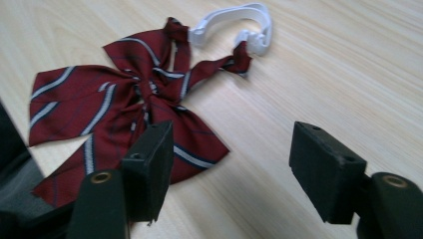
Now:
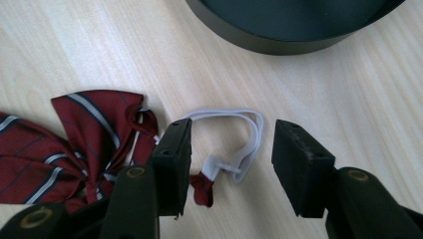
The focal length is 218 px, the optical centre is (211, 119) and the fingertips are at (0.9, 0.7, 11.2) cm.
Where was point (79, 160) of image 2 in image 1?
[130, 72]
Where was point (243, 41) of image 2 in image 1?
out of view
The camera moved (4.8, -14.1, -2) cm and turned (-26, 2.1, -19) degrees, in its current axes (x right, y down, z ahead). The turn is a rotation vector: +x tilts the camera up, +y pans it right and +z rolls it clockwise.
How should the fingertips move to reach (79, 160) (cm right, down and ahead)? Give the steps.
In image 1: (130, 72)
Lens distortion: small
Corrected for the turn = (130, 72) rotated by (26, -2.1, 19) degrees = (142, -89)
Shift in y = -89 - 160 = -249 px
Pixels from centre = -89 - 119 = -208 px
Depth = (focal length * move down - pixels from centre * move ahead) / shift = (218 * (-14.1) - (-208) * (-2)) / (-249) = (-3073.8 - 416) / (-249) = -3489.8 / (-249) = 14.0 cm
Right of the camera = (x - centre x) * depth / focal length = (79 - 211) * 14.0 / 218 = -8.5 cm
Down from the camera = (y - centre y) * depth / focal length = (160 - 119) * 14.0 / 218 = 2.6 cm
From the fingertips = (right, down, depth) - fingertips = (-8.5, 2.6, 14.0) - (0.9, 0.7, 11.2) = (-9.4, 1.9, 2.8) cm
Would closing now pinch that exact spot? no
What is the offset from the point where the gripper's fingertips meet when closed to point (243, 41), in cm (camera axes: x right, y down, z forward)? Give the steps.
In image 1: out of view, so can't triangulate
Depth by eye ≈ 12.7 cm
Right of the camera = (x - centre x) * depth / focal length = (243 - 211) * 12.7 / 218 = 1.9 cm
Down from the camera = (y - centre y) * depth / focal length = (41 - 119) * 12.7 / 218 = -4.5 cm
From the fingertips = (right, down, depth) - fingertips = (1.9, -4.5, 12.7) - (0.9, 0.7, 11.2) = (1.0, -5.2, 1.5) cm
Would closing now pinch that exact spot? no
